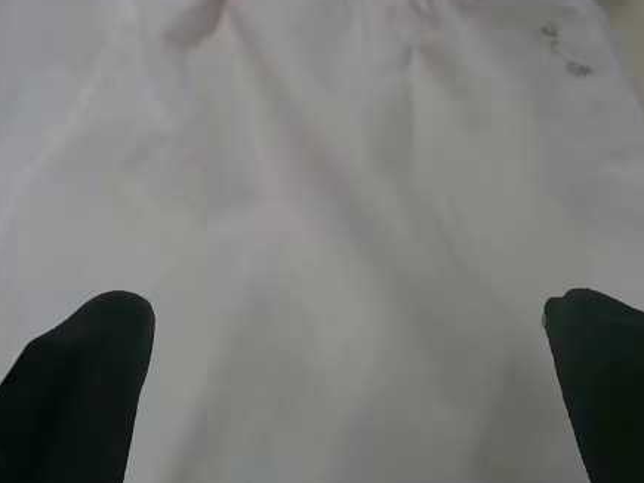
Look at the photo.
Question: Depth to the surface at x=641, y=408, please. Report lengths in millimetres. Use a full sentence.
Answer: Relative to the camera, the surface at x=641, y=408 sits at a depth of 75 mm.

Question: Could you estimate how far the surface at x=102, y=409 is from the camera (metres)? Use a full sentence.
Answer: The surface at x=102, y=409 has a depth from the camera of 0.073 m.

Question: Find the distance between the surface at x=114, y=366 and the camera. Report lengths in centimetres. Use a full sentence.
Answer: From the lens, the surface at x=114, y=366 is about 8.0 cm away.

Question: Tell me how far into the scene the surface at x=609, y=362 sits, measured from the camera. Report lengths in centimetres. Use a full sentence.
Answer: The surface at x=609, y=362 is at a depth of 8.2 cm.

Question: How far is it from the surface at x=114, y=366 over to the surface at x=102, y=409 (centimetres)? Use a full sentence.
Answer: From the surface at x=114, y=366 to the surface at x=102, y=409 it is 0.8 cm.

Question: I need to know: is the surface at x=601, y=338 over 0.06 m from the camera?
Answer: Yes

